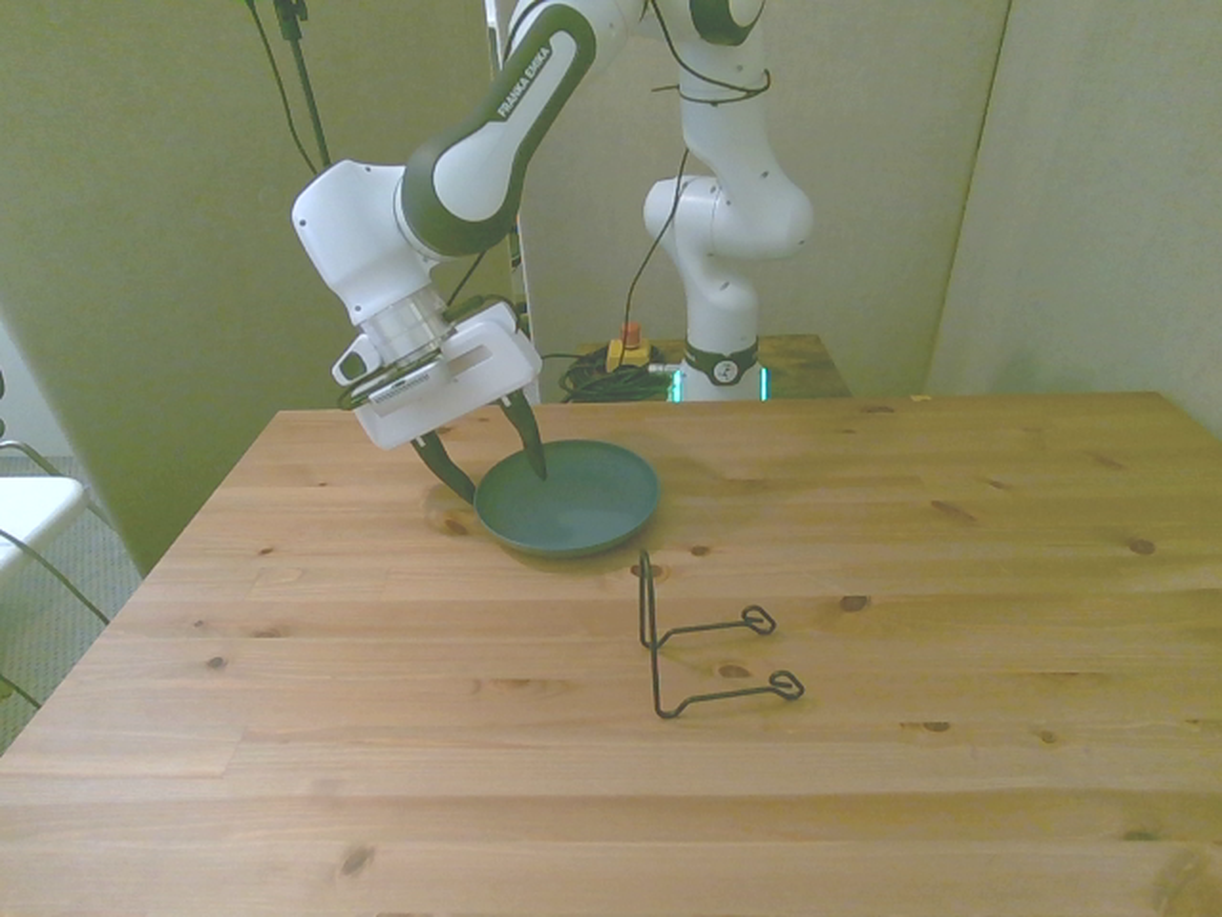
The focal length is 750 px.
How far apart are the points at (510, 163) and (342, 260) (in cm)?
17.5
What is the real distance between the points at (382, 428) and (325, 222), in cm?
21.1
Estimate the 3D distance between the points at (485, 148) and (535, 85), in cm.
7.9
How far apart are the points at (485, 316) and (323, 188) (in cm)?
17.7
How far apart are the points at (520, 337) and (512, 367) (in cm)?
3.2
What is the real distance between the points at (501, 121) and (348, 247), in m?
0.17
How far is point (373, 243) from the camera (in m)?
0.68
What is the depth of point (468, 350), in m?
0.72
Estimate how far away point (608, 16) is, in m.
0.72
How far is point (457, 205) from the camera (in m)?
0.62
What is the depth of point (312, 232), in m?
0.67
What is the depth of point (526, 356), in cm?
72.1
